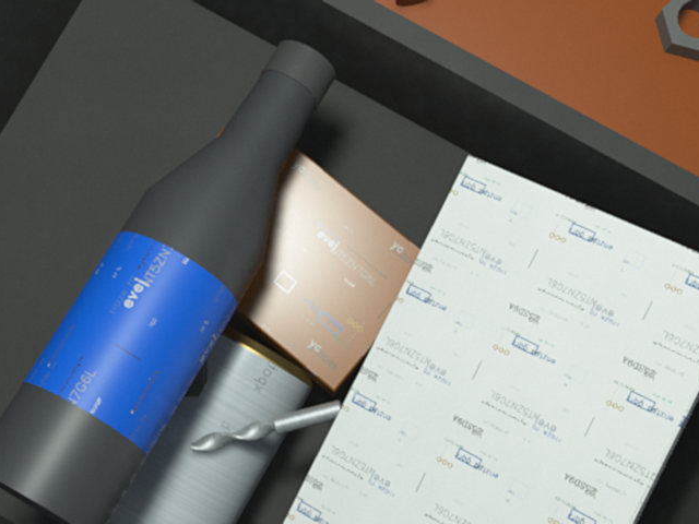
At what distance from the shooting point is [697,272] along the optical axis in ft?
1.870

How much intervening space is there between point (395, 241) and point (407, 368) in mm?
66

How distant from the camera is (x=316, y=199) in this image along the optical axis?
64.1 cm

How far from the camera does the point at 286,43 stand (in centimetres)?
61.7

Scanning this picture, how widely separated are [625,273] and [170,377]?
0.195 m

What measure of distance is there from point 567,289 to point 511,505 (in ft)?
0.309

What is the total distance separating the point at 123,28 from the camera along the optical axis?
28.28 inches

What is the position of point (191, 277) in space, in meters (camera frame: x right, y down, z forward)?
(-0.065, 0.007, 0.563)

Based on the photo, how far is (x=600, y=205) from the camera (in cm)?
67.4

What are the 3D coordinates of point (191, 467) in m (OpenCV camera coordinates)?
(-0.072, 0.094, 0.623)

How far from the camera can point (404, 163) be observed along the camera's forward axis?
2.333ft

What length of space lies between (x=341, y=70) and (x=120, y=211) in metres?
0.134

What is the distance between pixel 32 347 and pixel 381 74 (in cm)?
22.4

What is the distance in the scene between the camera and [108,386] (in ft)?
1.787

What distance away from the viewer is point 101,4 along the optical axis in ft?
2.361

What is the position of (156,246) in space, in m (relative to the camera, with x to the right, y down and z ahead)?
(-0.079, -0.007, 0.564)

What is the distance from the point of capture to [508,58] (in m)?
0.723
